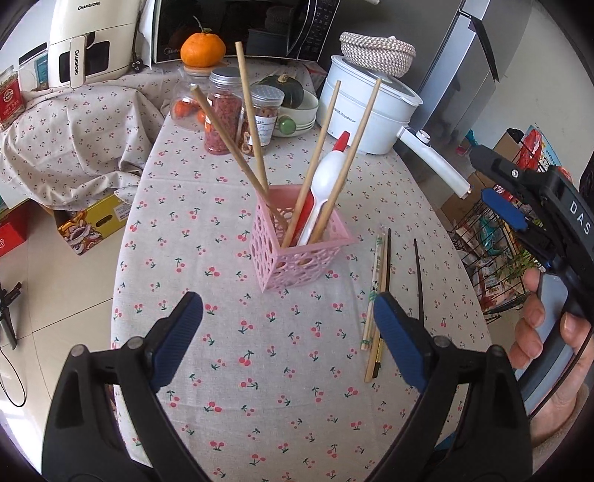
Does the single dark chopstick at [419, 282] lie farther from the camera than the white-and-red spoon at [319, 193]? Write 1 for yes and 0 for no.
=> 1
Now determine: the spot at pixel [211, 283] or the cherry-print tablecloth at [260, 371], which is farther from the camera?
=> The spot at pixel [211, 283]
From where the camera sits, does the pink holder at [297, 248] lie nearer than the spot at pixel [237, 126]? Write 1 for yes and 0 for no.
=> 1
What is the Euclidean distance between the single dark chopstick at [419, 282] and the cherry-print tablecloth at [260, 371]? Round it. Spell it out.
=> Twenty-seven centimetres
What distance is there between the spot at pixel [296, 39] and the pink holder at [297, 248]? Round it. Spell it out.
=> Fifty-seven centimetres
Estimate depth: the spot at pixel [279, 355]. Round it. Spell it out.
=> Twenty-two centimetres
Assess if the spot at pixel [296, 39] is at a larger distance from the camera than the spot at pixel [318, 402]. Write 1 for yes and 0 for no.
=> 1
